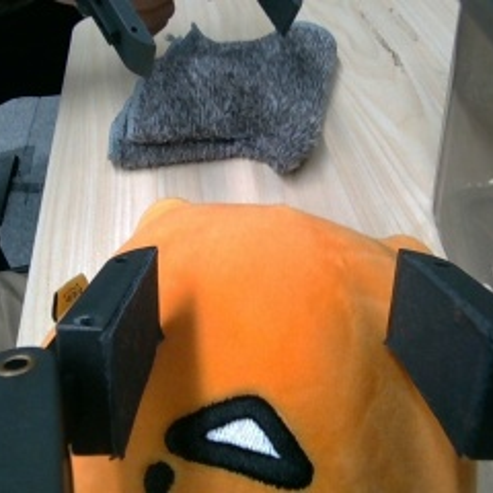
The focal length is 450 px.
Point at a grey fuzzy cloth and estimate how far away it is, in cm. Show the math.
Pixel: (231, 99)
Opposite edges: (134, 92), (327, 99)
Size in pixels = √((327 − 134)² + (99 − 92)²) = 193 px
Real size ≈ 12.5 cm
Distance = focal length × real size / size in pixels = 450 × 12.5 / 193 = 29.1 cm
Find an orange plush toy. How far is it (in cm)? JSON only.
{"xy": [270, 323], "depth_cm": 10.4}
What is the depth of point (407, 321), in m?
0.089
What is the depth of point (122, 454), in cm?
7.1
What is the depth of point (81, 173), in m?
0.300
